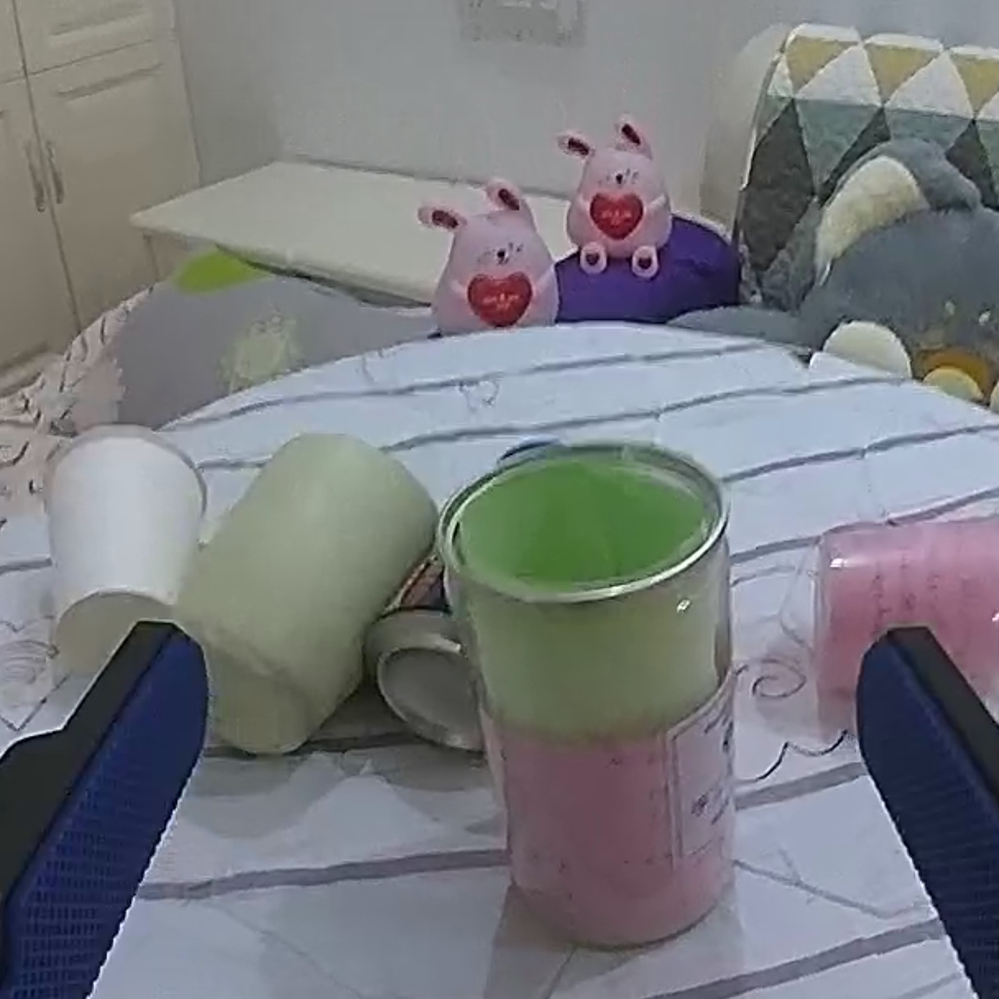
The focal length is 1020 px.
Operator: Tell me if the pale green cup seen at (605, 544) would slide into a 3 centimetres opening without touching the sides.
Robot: no
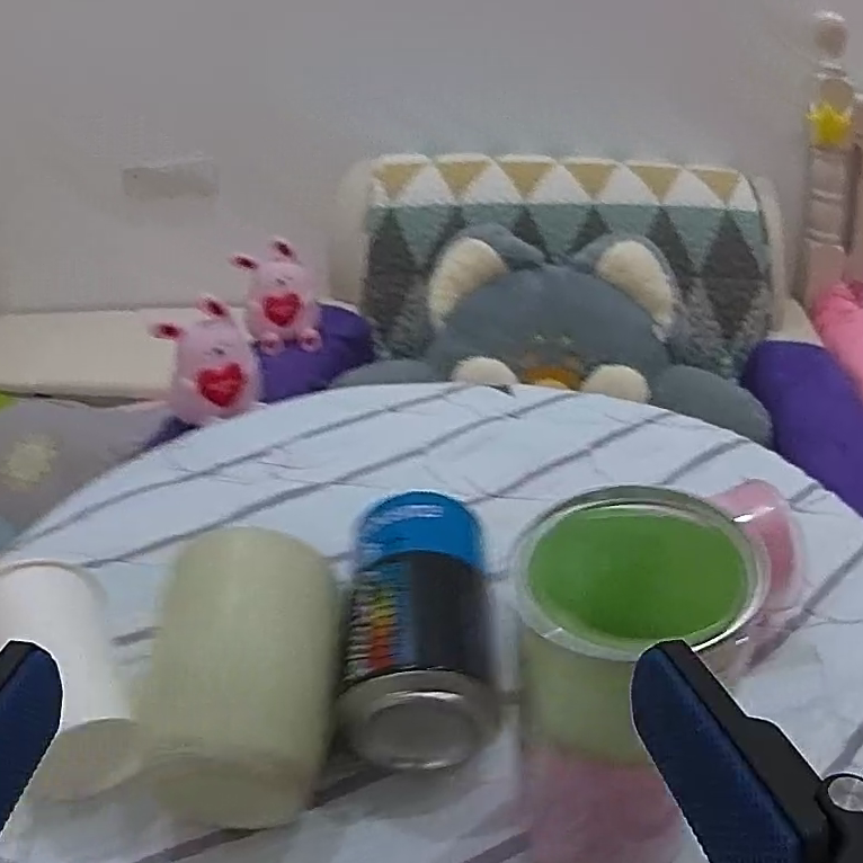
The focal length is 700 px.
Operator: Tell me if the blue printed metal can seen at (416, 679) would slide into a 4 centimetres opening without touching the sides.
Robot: no
